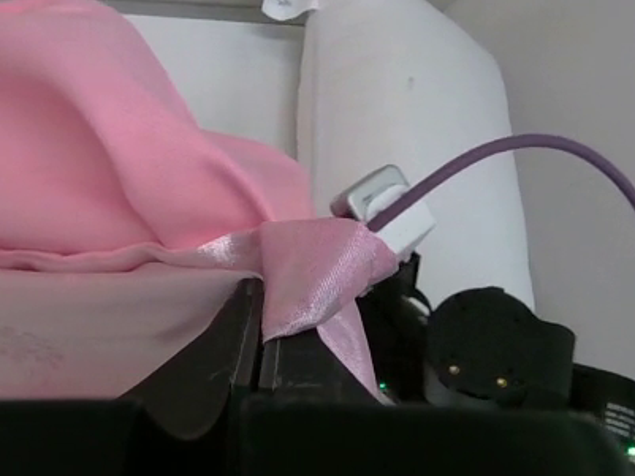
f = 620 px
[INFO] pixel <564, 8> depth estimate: 0.867 m
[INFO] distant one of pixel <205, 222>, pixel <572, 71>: pixel <572, 71>
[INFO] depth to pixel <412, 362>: 0.370 m
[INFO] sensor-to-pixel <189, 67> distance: 0.705 m
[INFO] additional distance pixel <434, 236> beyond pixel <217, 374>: 0.549 m
